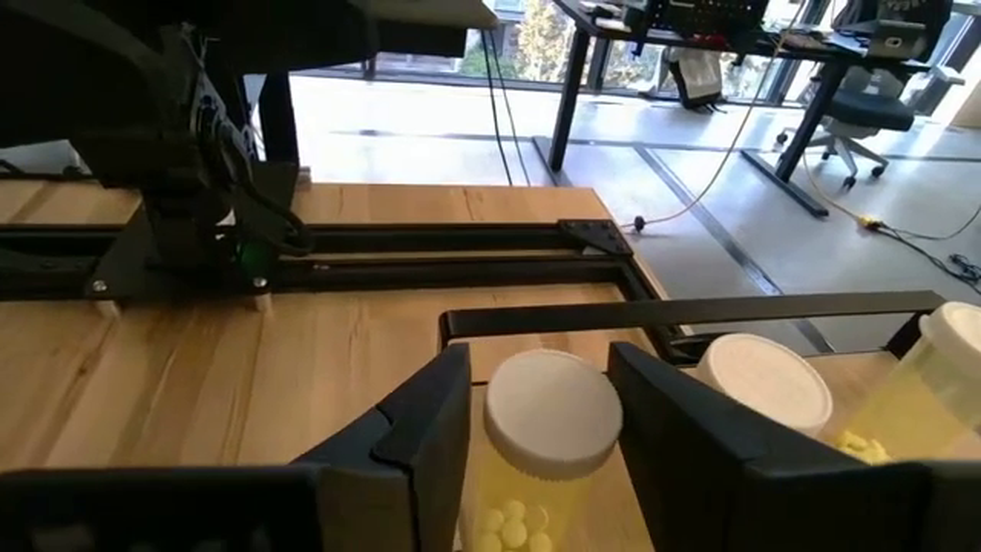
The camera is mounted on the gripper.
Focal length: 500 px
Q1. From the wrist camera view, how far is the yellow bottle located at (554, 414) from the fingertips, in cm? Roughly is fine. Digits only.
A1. 2

